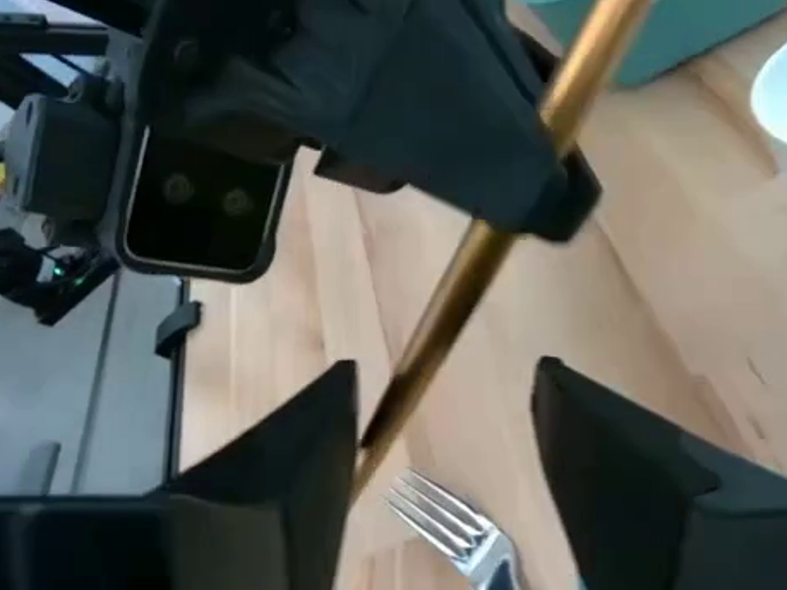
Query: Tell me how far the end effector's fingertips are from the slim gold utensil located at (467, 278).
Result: My estimate: 30 mm.
